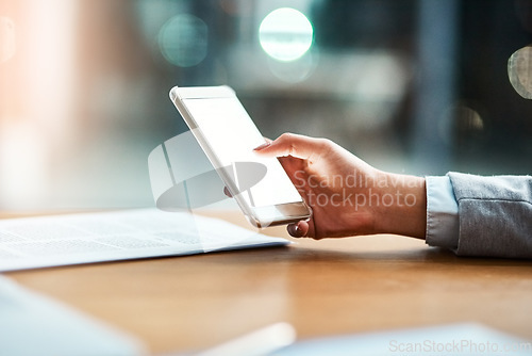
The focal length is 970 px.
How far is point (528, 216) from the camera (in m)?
0.730
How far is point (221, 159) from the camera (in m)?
0.733
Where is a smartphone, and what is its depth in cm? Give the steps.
Pixel: (239, 155)
Edges: (189, 87), (288, 223)
Apparent size = √((288 − 189)² + (223 − 87)²) = 168 px
True size ≈ 13.0 cm
Depth = focal length × true size / apparent size = 970 × 13.0 / 168 = 75.1 cm
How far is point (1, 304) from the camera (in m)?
0.560
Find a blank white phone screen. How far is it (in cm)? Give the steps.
Pixel: (240, 147)
Edges: (201, 99), (286, 203)
Apparent size = √((286 − 201)² + (203 − 99)²) = 134 px
True size ≈ 10.5 cm
Depth = focal length × true size / apparent size = 970 × 10.5 / 134 = 76.0 cm
